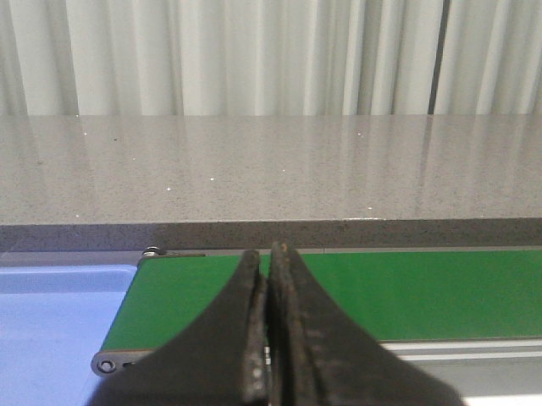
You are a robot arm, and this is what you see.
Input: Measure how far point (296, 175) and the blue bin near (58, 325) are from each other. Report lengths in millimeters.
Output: It comes to 401 mm.
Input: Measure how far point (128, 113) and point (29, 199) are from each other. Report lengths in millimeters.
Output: It comes to 596 mm.
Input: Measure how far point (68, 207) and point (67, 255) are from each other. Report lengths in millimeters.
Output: It comes to 67 mm.
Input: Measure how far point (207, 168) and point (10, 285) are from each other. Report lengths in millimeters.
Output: It comes to 334 mm.
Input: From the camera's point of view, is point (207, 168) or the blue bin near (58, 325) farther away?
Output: point (207, 168)
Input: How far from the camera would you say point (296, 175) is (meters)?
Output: Estimated at 0.699 m.
